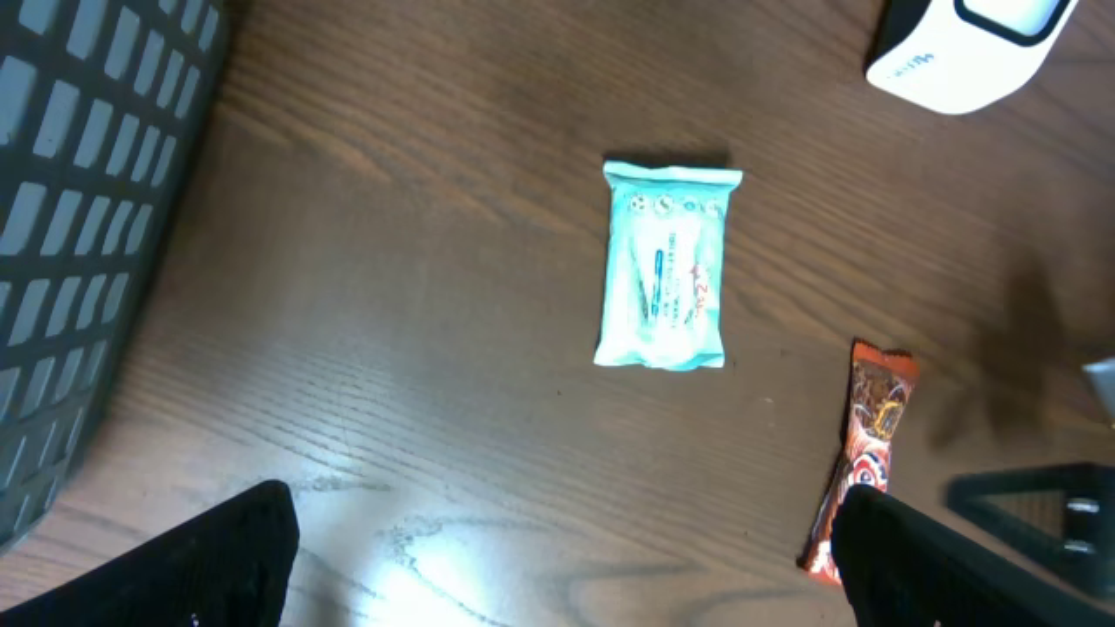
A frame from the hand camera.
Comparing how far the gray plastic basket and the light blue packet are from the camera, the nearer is the gray plastic basket.
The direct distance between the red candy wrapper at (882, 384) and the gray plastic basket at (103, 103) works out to 48.5 cm.
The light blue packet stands 3.5 cm high.
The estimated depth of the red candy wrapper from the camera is 42.2 cm.
